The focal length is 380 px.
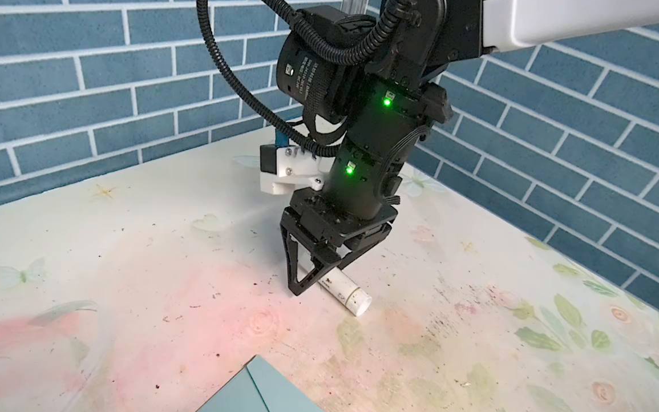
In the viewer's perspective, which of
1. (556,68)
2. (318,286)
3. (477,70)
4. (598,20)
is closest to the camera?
(598,20)

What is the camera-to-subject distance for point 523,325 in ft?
1.51

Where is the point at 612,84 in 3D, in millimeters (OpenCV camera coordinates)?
(373, -142, 576)

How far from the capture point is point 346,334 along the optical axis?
0.39 meters

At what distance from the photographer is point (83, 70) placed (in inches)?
18.31

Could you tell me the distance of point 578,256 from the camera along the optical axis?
655mm

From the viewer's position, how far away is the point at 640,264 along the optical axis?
0.60 m

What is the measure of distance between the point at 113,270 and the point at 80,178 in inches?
7.65

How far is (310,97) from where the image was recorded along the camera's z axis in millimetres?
338

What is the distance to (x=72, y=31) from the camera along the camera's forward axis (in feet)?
1.44

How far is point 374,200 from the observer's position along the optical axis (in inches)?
13.76

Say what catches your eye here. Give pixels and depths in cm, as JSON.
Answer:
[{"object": "white glue stick", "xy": [350, 296], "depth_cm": 41.3}]

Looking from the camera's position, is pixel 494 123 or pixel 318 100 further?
pixel 494 123

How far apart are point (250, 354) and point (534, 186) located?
1.791 ft

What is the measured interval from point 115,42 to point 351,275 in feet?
1.26

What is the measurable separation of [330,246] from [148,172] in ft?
1.03

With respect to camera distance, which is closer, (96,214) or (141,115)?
(96,214)

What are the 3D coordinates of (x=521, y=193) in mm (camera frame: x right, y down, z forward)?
(320, -11, 684)
